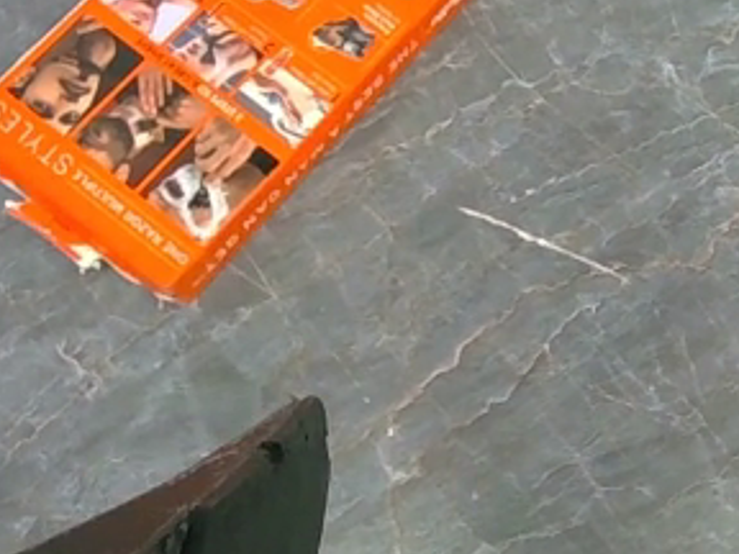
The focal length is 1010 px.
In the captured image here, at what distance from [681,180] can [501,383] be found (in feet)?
0.35

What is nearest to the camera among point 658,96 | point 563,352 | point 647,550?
point 647,550

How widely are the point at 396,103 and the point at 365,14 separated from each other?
3.6cm

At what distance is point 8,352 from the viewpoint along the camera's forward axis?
15.05 inches

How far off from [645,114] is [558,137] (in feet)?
0.12

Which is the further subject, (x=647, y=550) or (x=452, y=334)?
(x=452, y=334)

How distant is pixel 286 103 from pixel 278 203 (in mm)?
37

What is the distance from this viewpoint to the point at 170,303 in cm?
38.1

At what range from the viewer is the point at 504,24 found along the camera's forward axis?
0.40m

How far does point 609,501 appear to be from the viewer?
1.129ft

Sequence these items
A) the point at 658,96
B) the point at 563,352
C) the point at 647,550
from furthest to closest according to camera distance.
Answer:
1. the point at 658,96
2. the point at 563,352
3. the point at 647,550

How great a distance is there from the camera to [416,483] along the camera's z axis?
35.3cm

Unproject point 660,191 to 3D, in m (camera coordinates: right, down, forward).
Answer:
(0.111, -0.033, 0.375)

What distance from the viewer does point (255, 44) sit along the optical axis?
1.248 ft

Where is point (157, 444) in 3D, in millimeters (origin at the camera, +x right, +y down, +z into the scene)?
(-72, 59, 367)

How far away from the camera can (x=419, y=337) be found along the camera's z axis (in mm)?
368

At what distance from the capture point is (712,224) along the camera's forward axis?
1.210ft

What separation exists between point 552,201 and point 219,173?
121 millimetres

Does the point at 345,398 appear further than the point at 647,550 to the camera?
Yes

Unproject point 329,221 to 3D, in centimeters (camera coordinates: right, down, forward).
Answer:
(-1.4, -2.1, 38.4)

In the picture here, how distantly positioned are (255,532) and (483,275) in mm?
263

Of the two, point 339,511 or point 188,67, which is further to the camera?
point 188,67

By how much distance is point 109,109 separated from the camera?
37.8 centimetres
